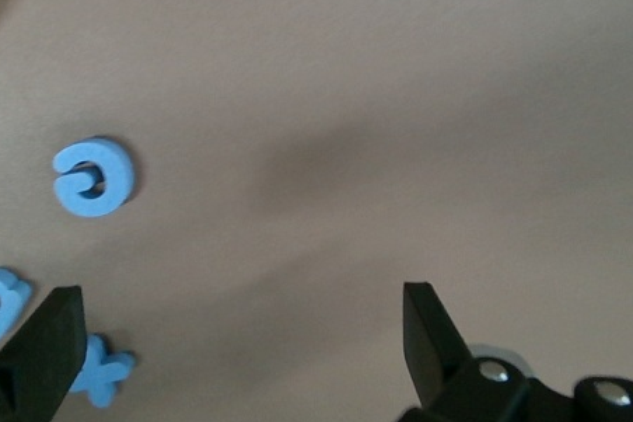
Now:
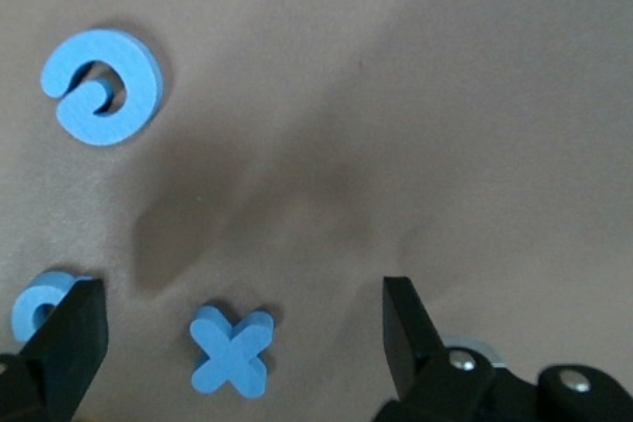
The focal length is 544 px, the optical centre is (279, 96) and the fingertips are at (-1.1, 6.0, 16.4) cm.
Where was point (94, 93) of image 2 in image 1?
[84, 181]
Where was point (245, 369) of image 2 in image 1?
[100, 387]
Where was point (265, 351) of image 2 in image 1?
[119, 381]
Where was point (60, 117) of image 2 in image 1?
[56, 185]
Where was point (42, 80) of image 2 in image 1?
[54, 161]
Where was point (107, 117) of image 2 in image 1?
[86, 198]
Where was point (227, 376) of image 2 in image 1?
[87, 387]
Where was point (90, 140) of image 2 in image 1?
[69, 208]
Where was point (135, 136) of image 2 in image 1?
[101, 217]
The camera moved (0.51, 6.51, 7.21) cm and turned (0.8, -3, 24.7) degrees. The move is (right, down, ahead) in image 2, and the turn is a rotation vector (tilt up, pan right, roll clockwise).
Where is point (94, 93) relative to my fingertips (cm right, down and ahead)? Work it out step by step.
Match in image 1: (84, 181)
Lens distortion: small
With the camera's turn undone = (84, 181) rotated by (-0.8, 3, -24.7) degrees = (168, 254)
Parallax in y = 254 - 93 = 161 px
Pixels from centre = 254 - 96 = 158 px
Depth = (focal length * move down - pixels from centre * move ahead) / parallax = (544 * 6.51 - 158 * 7.21) / 161 = (3541.44 - 1139.18) / 161 = 2402.26 / 161 = 14.9 cm
Right of the camera = (x - centre x) * depth / focal length = (94 - 279) * 14.9 / 544 = -5.1 cm
Down from the camera = (y - centre y) * depth / focal length = (93 - 96) * 14.9 / 544 = -0.1 cm
Offset = (right, down, depth) - fingertips = (-5.1, -0.1, 14.9) - (-1.1, 6.0, 16.4) = (-4.0, -6.1, -1.5) cm
Would the fingertips close on that exact spot? no
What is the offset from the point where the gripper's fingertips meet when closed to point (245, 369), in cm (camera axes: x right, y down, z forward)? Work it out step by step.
Match in image 1: (100, 387)
Lens distortion: small
With the camera's turn undone = (100, 387) rotated by (-0.8, 3, -24.7) degrees = (267, 436)
Parallax in y = 436 - 369 = 67 px
Pixels from centre = 436 - 96 = 340 px
Depth = (focal length * move down - pixels from centre * move ahead) / parallax = (544 * 6.51 - 340 * 7.21) / 67 = (3541.44 - 2451.4) / 67 = 1090.04 / 67 = 16.3 cm
Right of the camera = (x - centre x) * depth / focal length = (245 - 279) * 16.3 / 544 = -1.0 cm
Down from the camera = (y - centre y) * depth / focal length = (369 - 96) * 16.3 / 544 = 8.2 cm
Offset = (right, down, depth) - fingertips = (-1.0, 8.2, 16.3) - (-1.1, 6.0, 16.4) = (0.1, 2.2, -0.1) cm
Would the fingertips close on that exact spot? no
